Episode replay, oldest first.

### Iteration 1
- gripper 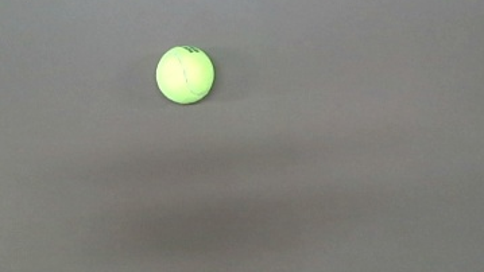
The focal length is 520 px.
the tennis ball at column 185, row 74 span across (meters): 0.067

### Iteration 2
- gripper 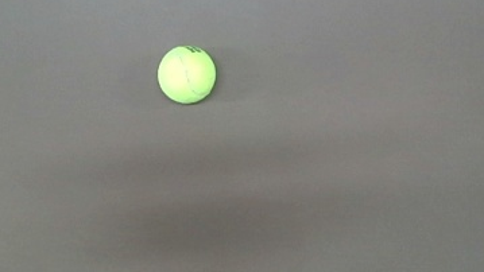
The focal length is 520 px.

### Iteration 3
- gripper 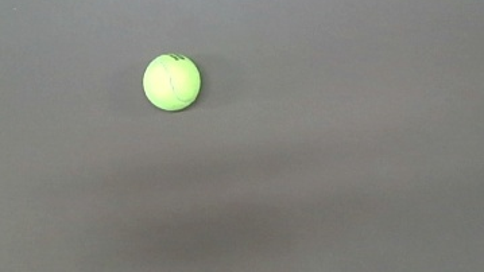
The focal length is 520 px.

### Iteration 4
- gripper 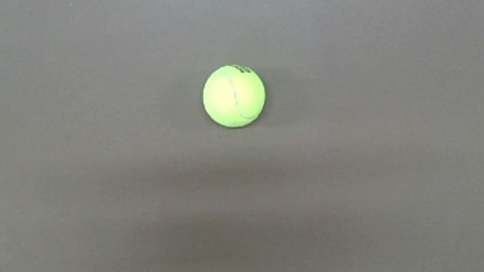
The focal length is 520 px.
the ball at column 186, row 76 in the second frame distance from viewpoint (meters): 0.578
